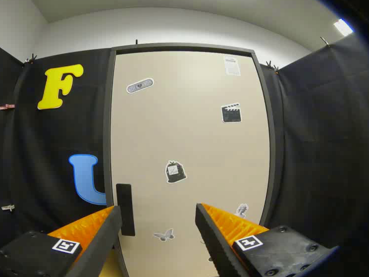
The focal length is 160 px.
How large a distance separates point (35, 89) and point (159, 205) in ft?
3.086

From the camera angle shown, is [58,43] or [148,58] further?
[58,43]

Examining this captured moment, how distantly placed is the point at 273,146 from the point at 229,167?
0.400ft

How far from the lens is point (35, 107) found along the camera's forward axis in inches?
22.71

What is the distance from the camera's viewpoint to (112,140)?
302 mm

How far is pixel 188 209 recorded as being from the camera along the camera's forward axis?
0.304 metres

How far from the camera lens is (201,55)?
0.339 metres

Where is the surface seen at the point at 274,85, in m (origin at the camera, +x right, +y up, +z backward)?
(0.702, 0.447, -1.036)

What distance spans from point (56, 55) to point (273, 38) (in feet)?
6.323

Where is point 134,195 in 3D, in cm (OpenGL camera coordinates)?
(-9.7, -13.1, -29.3)

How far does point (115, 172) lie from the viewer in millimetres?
295

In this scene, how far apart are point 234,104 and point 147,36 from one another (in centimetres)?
90.3

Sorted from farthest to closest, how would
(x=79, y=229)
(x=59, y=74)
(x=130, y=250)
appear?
(x=59, y=74)
(x=130, y=250)
(x=79, y=229)

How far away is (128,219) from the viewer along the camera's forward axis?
0.929 feet

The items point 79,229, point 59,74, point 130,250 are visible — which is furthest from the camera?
point 59,74

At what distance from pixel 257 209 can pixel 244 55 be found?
42.9 cm

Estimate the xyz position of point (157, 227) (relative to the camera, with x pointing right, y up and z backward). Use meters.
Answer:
(-0.048, -0.217, -0.293)

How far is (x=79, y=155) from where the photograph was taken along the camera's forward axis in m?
0.624

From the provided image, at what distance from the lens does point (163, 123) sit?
1.031 ft

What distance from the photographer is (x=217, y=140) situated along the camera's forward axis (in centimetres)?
32.1

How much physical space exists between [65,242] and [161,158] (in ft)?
0.832

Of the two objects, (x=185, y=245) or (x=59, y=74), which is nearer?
(x=185, y=245)
